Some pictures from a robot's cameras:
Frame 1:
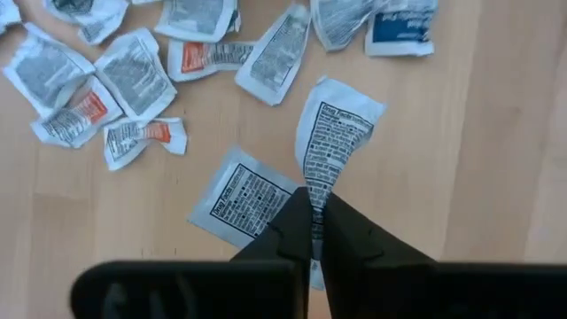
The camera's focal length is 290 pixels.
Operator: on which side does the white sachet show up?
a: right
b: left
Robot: b
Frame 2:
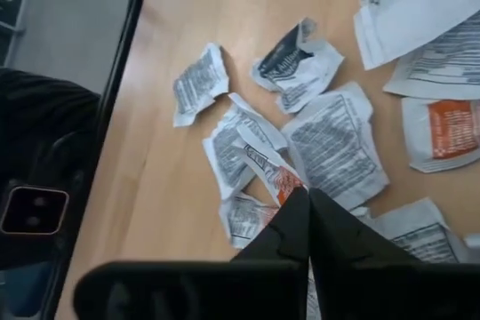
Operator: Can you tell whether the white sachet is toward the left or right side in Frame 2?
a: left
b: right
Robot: b
